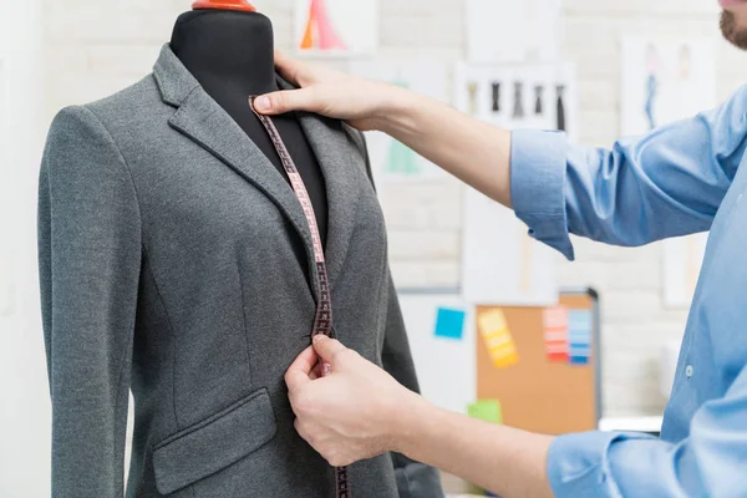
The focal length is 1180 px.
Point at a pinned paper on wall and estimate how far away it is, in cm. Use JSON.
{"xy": [389, 147], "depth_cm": 193.0}
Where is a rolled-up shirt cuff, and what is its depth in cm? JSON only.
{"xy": [540, 186], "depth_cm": 130.7}
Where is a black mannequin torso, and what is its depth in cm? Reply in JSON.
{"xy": [240, 77], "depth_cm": 121.1}
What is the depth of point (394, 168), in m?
1.93
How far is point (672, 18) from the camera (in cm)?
193.2
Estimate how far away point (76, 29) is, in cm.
188.4
